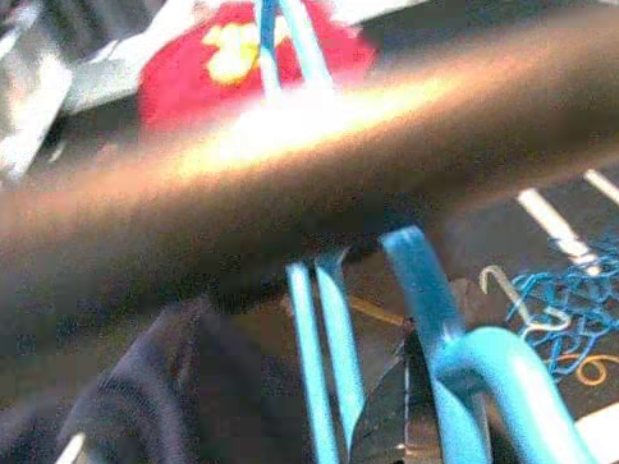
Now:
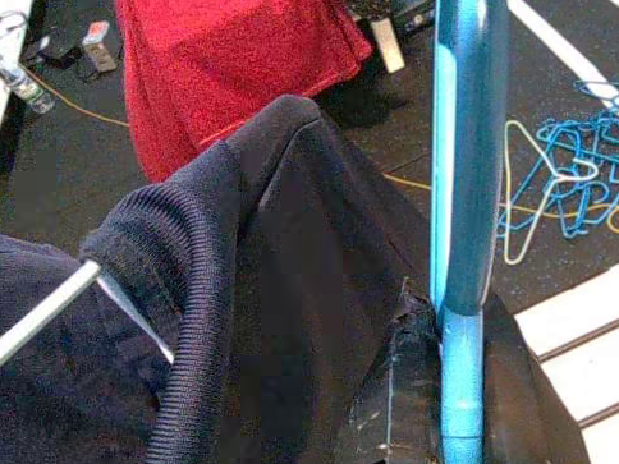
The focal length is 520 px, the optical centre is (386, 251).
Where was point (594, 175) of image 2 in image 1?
[564, 326]
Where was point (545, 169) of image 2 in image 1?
[519, 317]
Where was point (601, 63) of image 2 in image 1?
[572, 224]
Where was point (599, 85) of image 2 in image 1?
[569, 243]
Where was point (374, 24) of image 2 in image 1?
hidden
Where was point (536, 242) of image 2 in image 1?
hidden
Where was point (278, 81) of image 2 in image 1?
hidden
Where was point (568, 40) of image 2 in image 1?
[542, 200]
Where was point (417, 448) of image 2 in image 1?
on the gripper
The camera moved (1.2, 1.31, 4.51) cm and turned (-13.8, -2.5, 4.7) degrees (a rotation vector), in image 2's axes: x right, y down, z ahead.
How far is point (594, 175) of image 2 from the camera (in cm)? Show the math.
In image 1: (564, 326)
Lens distortion: small
Corrected for the turn = (564, 326) rotated by (13.8, 2.5, -4.7) degrees = (590, 184)
Disparity in y = 184 - 175 = 9 px, too small to triangulate
Depth by eye ≈ 102.5 cm
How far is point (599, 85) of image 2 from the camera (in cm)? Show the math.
In image 1: (569, 243)
Lens distortion: small
Corrected for the turn = (569, 243) rotated by (13.8, 2.5, -4.7) degrees = (596, 97)
Disparity in y = 97 - 85 = 12 px
Pixels from centre = 97 - 251 = -154 px
Depth = (focal length * move down - pixels from centre * move ahead) / disparity = (520 * 1.31 - (-154) * 4.51) / 12 = (681.2 - (-694.54)) / 12 = 1375.74 / 12 = 114.6 cm
